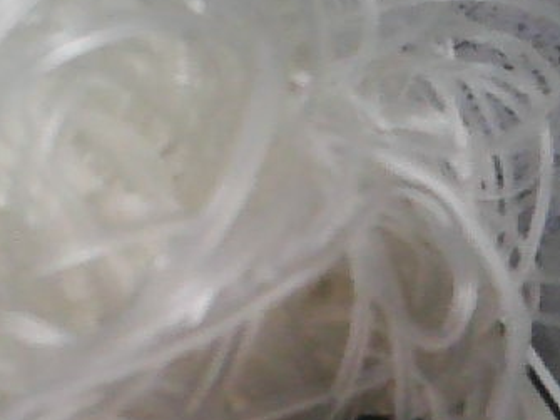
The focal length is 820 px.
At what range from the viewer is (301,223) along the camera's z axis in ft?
0.364

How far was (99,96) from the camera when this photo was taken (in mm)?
118

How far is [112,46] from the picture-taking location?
12.0 cm

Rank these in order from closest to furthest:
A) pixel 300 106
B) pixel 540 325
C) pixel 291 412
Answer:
pixel 291 412, pixel 300 106, pixel 540 325

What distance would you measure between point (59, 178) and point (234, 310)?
3.2 centimetres

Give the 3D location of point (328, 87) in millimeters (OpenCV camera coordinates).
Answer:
(8, -19, 131)

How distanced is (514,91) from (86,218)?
0.442ft

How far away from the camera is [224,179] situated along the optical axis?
0.368 ft

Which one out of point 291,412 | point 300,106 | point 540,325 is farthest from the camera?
point 540,325

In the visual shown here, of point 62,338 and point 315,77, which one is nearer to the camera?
point 62,338

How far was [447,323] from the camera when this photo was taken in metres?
0.125

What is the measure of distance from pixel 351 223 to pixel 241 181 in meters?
0.016

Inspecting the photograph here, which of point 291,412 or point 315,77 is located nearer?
point 291,412

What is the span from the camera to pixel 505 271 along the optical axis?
132mm

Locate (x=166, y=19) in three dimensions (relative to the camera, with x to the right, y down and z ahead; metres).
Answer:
(-0.017, -0.028, 0.123)

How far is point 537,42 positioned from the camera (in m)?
0.218

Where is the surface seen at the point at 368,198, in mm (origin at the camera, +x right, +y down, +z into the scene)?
(13, -2, 119)

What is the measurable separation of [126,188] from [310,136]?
2.7 cm

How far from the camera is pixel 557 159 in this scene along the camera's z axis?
0.206 metres

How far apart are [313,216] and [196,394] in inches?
1.14

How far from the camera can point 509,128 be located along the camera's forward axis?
0.685ft

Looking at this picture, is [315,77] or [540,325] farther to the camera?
[540,325]

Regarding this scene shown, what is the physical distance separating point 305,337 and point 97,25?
0.178 ft
